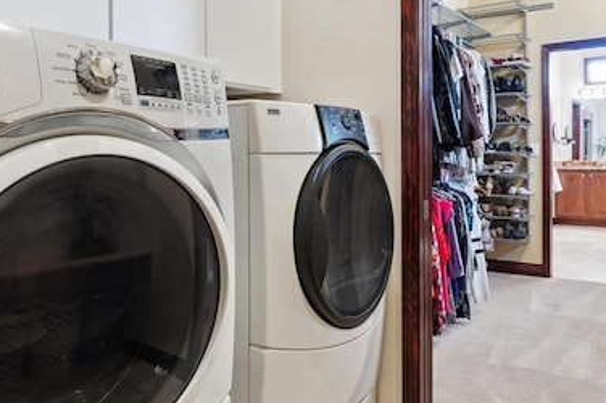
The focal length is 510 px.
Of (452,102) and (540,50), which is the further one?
(540,50)

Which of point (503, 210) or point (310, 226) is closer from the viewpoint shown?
point (310, 226)

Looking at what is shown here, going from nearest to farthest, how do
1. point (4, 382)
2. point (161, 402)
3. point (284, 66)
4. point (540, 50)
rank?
1. point (4, 382)
2. point (161, 402)
3. point (284, 66)
4. point (540, 50)

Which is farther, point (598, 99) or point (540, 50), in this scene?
point (598, 99)

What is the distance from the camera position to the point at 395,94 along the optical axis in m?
1.69

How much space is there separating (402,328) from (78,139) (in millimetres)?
1258

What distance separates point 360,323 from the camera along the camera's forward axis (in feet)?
5.05

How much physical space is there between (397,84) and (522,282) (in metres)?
3.07

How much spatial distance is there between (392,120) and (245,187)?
2.05 ft

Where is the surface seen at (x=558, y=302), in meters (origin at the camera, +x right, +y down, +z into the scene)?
(1.79, 0.70, 3.62)

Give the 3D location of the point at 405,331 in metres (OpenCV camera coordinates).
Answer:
(0.34, 0.42, 1.71)

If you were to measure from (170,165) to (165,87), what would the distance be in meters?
0.15

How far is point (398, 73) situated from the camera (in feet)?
5.50

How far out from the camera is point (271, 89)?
1905mm

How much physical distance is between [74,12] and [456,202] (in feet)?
8.01

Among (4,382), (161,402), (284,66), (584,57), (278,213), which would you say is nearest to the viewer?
(4,382)

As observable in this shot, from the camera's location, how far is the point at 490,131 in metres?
3.77

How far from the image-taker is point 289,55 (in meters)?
1.93

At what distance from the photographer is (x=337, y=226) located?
1.46 meters

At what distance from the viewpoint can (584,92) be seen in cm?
804

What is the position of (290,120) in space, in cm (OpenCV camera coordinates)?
(-3, -22, 135)

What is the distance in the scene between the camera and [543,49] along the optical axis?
4309 mm

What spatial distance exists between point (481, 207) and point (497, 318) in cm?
142
